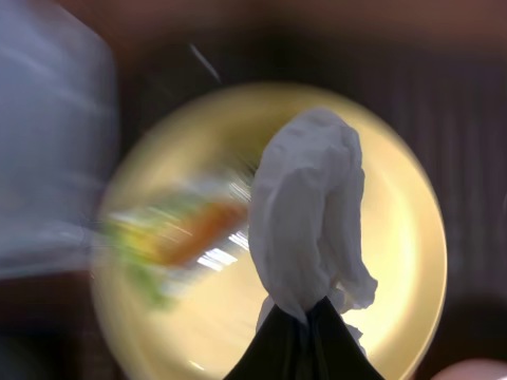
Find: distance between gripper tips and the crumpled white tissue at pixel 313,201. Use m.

0.034

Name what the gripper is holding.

A crumpled white tissue.

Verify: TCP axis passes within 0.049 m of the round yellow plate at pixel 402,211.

No

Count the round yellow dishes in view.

There is one round yellow dish.

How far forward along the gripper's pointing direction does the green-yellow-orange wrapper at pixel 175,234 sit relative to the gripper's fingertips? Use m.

0.077

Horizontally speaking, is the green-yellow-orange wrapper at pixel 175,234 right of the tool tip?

No

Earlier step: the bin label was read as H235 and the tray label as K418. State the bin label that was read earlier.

H235

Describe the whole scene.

A dark gripper is in front of a round, pale yellow dish, with something white and crumpled at its tips. A colorful wrapper with green, yellow and orange parts lies in the dish. The surroundings are dark and blurry, with a pale grayish object on the left.

